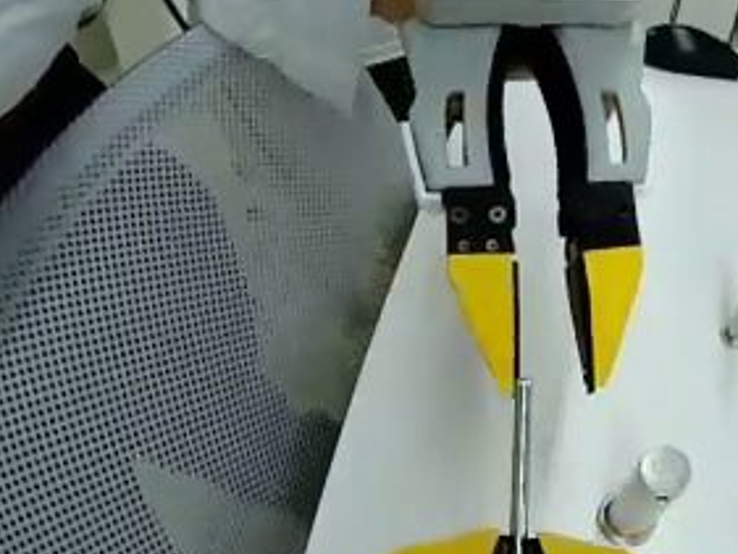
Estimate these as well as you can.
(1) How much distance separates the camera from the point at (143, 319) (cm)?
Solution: Somewhere near 22.6 cm.
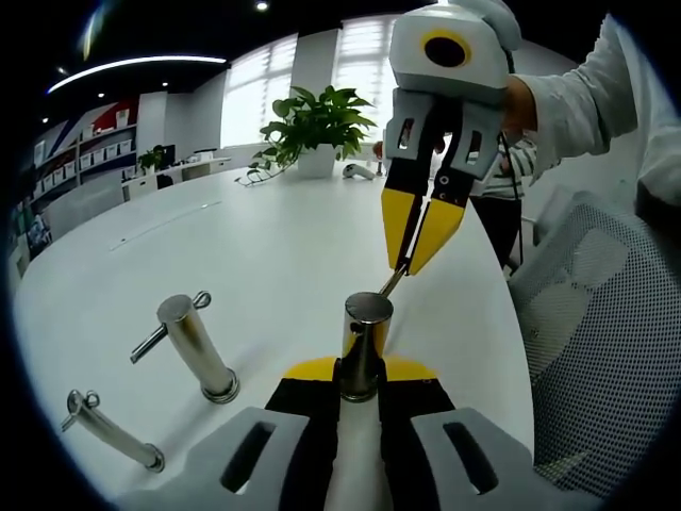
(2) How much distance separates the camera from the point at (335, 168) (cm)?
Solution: Somewhere near 107.5 cm.
